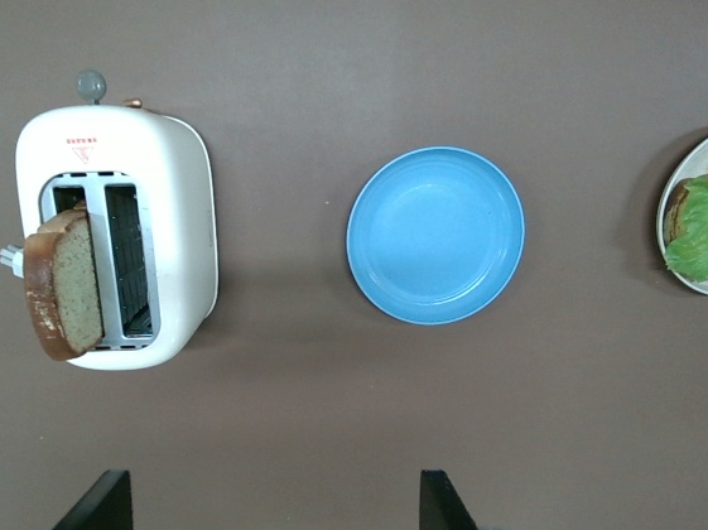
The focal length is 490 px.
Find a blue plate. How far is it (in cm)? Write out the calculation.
Position in the image: (438, 235)
Edges: (346, 235), (524, 235)
Apparent size = 524 - 346 = 178 px
Physical size ~ 19.8 cm
Depth = focal length * physical size / apparent size = 490 * 19.8 / 178 = 54.5 cm
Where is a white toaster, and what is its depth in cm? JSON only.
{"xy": [172, 240], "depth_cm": 40.5}
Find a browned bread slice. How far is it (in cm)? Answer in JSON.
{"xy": [64, 283], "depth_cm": 35.5}
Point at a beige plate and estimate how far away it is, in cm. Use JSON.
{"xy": [663, 225], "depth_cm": 55.6}
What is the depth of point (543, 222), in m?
0.563
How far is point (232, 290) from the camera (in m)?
0.577
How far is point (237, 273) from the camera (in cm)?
57.2
